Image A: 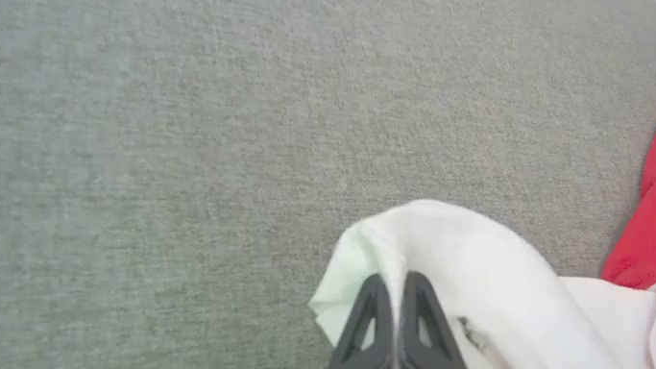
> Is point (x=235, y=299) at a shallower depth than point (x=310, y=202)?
Yes.
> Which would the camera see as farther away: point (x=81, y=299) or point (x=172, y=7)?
point (x=172, y=7)
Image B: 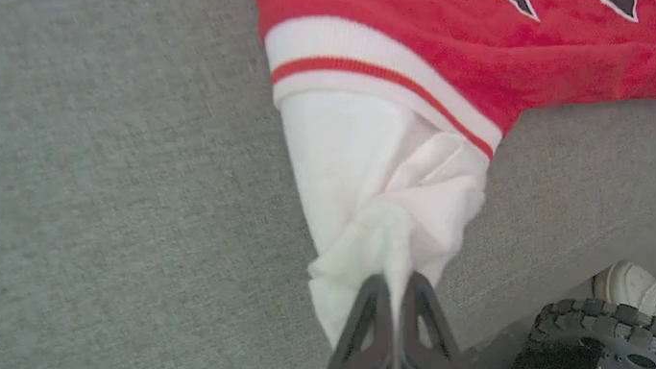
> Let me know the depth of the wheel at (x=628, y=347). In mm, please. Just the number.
414
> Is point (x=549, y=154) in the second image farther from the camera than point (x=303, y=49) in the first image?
Yes.
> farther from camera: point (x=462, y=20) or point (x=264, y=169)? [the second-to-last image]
point (x=462, y=20)
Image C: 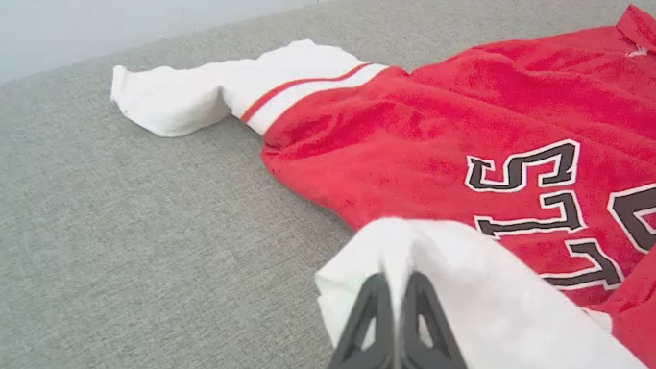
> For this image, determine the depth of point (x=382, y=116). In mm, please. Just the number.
249
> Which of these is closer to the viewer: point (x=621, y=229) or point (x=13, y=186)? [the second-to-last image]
point (x=13, y=186)
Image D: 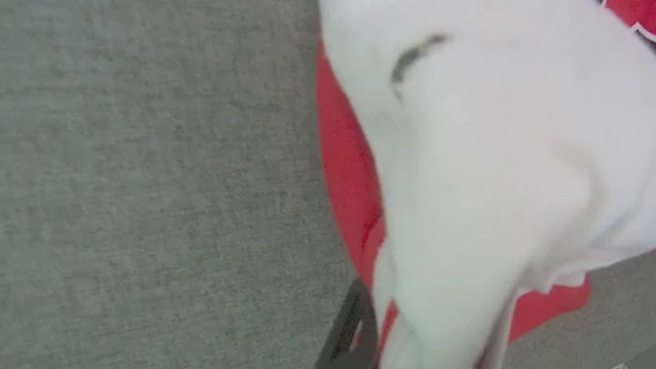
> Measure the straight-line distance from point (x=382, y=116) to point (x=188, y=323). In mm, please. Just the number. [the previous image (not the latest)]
134
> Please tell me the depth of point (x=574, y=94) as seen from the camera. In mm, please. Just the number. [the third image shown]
279
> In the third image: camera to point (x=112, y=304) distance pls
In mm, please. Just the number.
198
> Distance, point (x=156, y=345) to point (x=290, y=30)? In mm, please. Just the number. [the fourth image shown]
85
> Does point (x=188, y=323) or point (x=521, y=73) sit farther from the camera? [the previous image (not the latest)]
point (x=521, y=73)
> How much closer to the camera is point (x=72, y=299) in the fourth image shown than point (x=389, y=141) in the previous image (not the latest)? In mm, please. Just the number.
125
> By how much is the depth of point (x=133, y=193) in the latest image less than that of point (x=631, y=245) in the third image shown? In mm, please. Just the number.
90
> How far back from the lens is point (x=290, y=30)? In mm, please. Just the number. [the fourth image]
128
